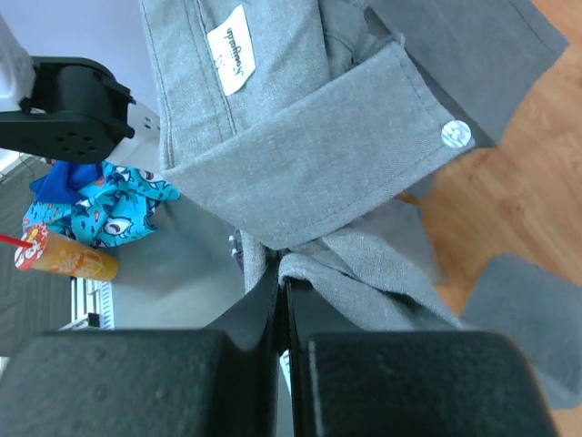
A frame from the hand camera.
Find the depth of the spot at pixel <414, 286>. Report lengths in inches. Approx. 4.7 inches.
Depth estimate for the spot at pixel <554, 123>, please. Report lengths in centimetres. Approx. 50.2 centimetres.
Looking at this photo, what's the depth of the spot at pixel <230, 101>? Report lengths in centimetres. Approx. 14.3 centimetres.
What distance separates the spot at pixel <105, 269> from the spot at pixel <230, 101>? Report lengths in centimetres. Approx. 73.1 centimetres.
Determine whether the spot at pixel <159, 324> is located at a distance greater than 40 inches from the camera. No.
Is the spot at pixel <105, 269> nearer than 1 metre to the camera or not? Yes.
